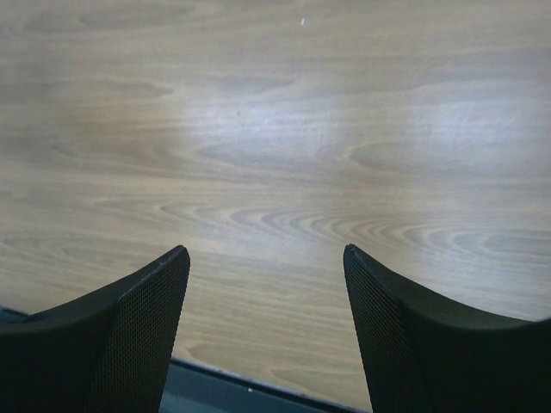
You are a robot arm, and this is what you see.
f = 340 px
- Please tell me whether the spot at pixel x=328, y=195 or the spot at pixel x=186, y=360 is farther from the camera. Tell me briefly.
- The more distant is the spot at pixel x=186, y=360.
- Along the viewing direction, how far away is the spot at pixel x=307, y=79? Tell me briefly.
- 31.3 cm or so.
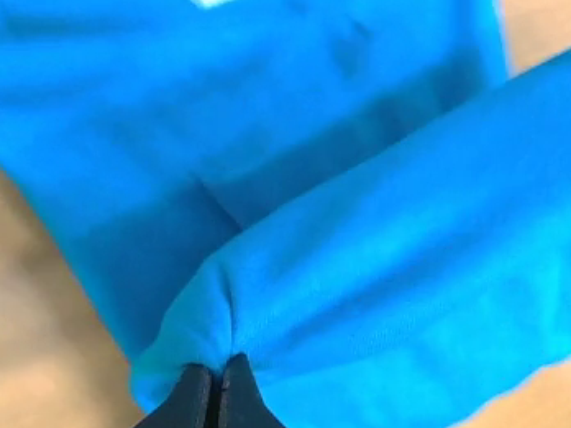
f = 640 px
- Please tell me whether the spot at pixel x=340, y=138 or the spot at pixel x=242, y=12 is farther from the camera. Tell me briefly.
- The more distant is the spot at pixel x=340, y=138.
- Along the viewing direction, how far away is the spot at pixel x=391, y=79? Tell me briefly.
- 26.7 cm or so.
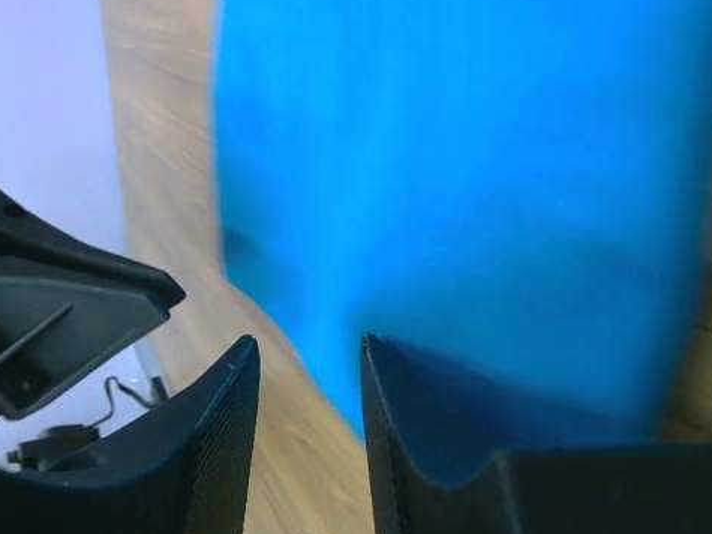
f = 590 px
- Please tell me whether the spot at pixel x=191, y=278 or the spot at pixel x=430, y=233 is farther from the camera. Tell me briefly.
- The more distant is the spot at pixel x=191, y=278.
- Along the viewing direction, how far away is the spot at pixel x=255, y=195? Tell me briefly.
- 23.0 cm or so.
